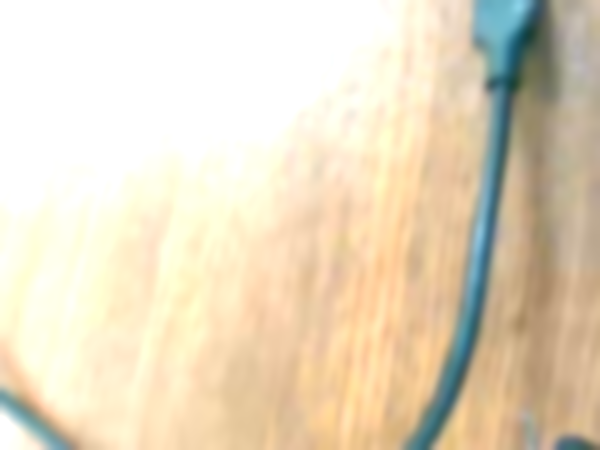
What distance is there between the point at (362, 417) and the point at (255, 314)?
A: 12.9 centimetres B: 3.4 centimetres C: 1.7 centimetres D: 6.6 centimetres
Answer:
B
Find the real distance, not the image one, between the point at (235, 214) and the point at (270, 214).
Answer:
0.9 centimetres
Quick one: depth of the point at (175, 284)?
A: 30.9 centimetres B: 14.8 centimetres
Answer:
B
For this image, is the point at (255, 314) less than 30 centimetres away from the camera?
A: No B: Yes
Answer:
B
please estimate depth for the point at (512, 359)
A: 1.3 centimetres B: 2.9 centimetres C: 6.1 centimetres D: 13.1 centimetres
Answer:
D
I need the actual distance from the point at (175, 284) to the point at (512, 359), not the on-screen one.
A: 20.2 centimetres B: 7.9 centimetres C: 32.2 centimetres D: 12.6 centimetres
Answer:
B
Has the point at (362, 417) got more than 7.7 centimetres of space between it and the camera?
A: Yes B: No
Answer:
A
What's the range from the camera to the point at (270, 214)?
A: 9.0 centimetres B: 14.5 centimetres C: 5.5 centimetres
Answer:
B
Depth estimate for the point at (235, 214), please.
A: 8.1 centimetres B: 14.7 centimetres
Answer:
B
